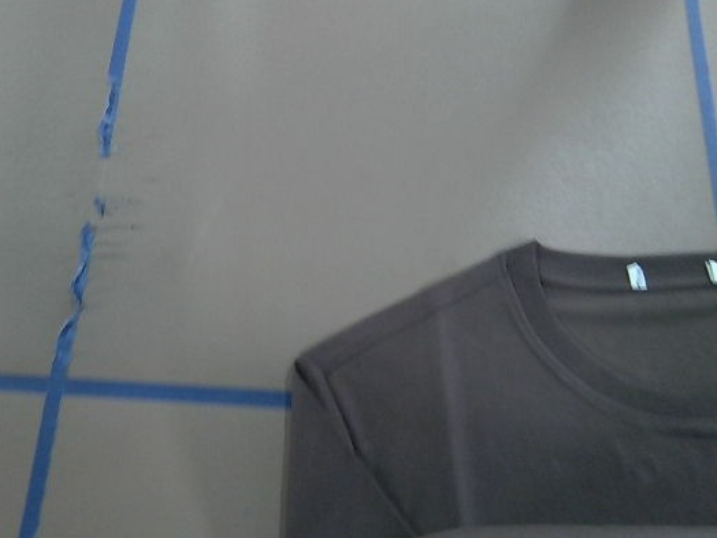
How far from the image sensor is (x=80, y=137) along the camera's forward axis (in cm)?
40.7

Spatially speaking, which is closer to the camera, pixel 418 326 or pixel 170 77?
pixel 418 326

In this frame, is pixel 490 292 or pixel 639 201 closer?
pixel 490 292

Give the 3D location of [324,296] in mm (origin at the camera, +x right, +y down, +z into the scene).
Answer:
(-20, 17, 382)

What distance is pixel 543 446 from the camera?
0.360 metres

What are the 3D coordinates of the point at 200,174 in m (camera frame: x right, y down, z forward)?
(-0.101, -0.060, 0.404)

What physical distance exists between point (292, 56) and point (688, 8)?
284 mm

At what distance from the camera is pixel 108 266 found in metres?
0.380

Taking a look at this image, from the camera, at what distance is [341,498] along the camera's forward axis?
1.126ft

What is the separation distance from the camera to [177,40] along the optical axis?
0.435 metres

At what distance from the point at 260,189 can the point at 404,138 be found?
0.326 ft

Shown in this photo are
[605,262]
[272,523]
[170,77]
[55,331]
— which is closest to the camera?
[272,523]

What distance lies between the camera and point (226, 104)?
0.421 m

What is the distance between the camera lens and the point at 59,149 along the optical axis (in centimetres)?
40.3

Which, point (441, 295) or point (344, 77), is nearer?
point (441, 295)

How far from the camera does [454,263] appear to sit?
1.293 feet

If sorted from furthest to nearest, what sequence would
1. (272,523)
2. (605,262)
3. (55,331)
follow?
(605,262) → (55,331) → (272,523)

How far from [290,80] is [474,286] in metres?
0.184

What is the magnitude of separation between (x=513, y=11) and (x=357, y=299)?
0.239 m

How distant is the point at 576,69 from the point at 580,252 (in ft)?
0.440

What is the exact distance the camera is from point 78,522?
0.332 metres

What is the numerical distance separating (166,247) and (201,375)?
0.084 m

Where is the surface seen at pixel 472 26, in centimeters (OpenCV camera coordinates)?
(7.9, -16.8, 45.3)
